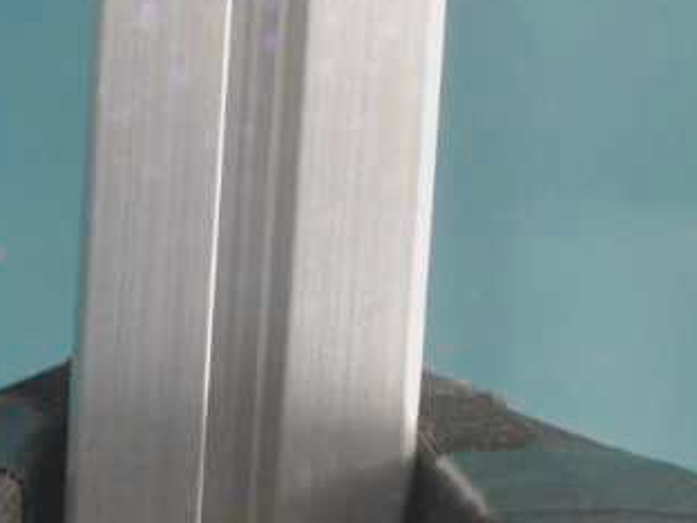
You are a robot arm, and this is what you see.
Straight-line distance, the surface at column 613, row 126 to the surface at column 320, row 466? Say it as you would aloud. Thirty-nine centimetres.
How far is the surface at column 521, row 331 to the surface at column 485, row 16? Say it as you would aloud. Eleven centimetres.
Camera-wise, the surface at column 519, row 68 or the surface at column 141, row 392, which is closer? The surface at column 141, row 392.
